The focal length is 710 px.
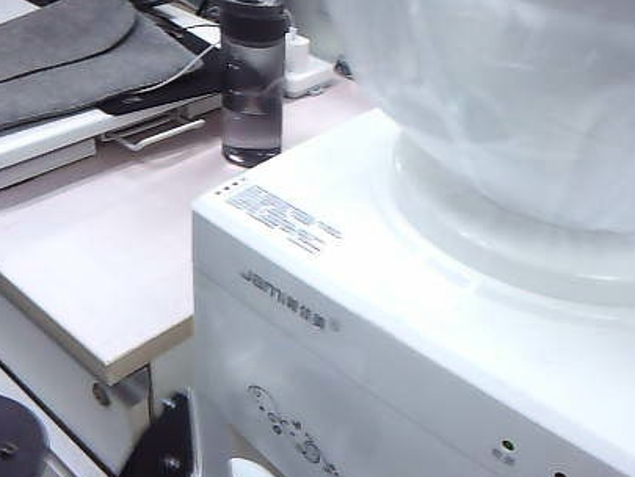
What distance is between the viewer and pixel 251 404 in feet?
1.399

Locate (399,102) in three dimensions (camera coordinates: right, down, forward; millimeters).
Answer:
(37, -62, 324)

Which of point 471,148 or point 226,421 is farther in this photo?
point 226,421

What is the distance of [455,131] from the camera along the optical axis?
0.296 meters

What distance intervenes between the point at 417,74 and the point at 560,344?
135mm

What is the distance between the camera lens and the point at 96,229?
27.97 inches

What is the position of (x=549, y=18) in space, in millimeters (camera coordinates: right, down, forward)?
(81, -77, 244)

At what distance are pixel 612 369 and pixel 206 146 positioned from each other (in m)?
0.639

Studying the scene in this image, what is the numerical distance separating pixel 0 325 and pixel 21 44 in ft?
1.111

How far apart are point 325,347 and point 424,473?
7.6cm

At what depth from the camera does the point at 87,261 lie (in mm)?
671

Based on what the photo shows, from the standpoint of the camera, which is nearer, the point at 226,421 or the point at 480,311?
the point at 480,311

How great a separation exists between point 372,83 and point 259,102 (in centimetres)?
46.3

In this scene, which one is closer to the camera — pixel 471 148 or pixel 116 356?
pixel 471 148

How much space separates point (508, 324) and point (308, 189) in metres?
0.141

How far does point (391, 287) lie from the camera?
340 millimetres

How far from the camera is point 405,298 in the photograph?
0.335 meters

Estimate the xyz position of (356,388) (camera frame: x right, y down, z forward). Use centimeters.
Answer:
(1.9, 7.4, 35.2)

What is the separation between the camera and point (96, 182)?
779mm

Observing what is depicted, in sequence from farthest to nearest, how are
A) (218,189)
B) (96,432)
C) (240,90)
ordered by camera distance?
(240,90), (96,432), (218,189)

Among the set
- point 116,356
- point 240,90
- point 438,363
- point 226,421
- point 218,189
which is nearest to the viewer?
point 438,363

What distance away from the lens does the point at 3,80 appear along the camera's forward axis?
0.801 metres

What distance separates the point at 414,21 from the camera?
27.8 cm
